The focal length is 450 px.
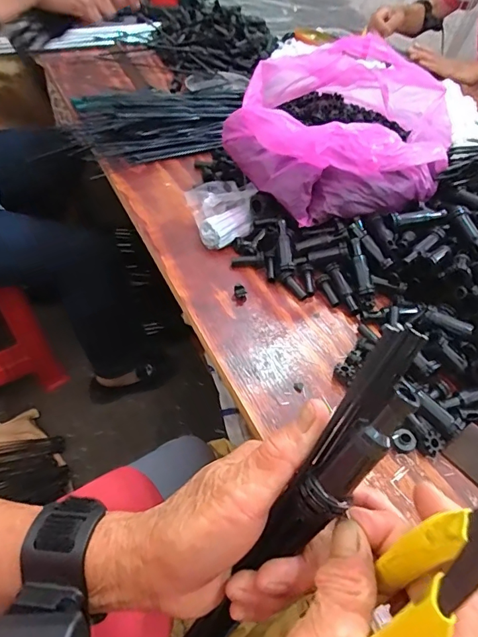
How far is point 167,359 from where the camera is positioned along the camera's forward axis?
49.45 inches

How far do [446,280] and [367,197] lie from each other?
129 millimetres

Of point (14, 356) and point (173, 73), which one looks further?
point (14, 356)

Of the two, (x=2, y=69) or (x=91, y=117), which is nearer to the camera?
(x=91, y=117)

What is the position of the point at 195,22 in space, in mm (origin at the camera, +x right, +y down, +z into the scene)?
(-94, -640, 965)

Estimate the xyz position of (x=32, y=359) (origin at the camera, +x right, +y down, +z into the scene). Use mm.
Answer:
(-513, 101, 1109)

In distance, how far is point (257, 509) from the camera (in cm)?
20.9

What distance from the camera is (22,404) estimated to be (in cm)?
114.3

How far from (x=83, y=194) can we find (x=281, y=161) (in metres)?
0.644

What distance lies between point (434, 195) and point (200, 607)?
51.1 centimetres

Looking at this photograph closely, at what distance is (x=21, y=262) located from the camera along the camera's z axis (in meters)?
0.841

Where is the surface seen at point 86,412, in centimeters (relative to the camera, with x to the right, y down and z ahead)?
(-41.0, 25.3, 119.9)

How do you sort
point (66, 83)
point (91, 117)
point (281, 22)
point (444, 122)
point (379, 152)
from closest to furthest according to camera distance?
point (379, 152), point (444, 122), point (91, 117), point (66, 83), point (281, 22)

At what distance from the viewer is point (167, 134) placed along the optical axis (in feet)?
2.286

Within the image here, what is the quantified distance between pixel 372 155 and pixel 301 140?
0.074 meters

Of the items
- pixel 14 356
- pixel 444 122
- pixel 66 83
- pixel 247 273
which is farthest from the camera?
pixel 14 356

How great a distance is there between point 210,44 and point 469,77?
591mm

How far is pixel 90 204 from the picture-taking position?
3.353 feet

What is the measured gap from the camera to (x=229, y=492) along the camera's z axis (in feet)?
0.697

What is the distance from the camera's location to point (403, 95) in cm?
59.7

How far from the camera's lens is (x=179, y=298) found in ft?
1.575

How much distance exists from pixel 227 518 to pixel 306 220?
1.285 feet

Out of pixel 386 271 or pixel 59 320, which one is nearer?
pixel 386 271
